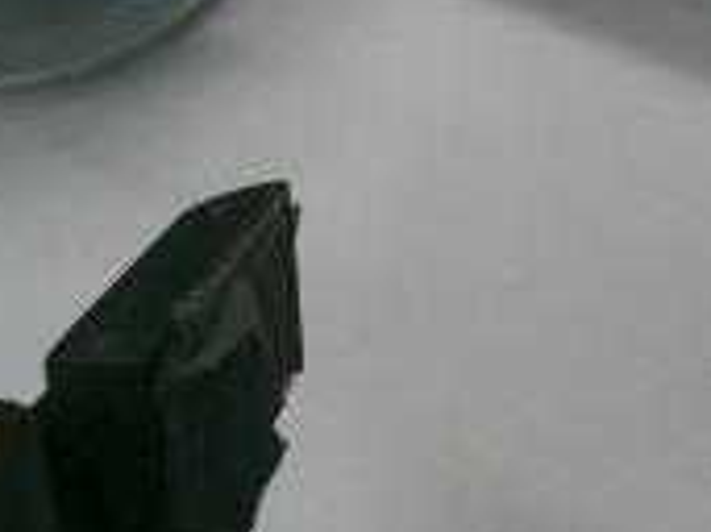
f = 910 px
Which one is closer to the lens, the point at (629, 475) or the point at (509, 105), in this image? -> the point at (629, 475)
Give the 3D distance separating the point at (2, 322) and the point at (135, 22). No need to be exact. -> 88mm
distance from camera to the point at (135, 22)? No need to be exact. -> 259mm
distance camera the point at (2, 322)
No need to be exact. -> 226mm
Which is closer to the camera if you compare the point at (530, 450) and the point at (446, 238)? -> the point at (530, 450)
Distance of the point at (476, 222) from the lens? No need to be exact. -> 213mm
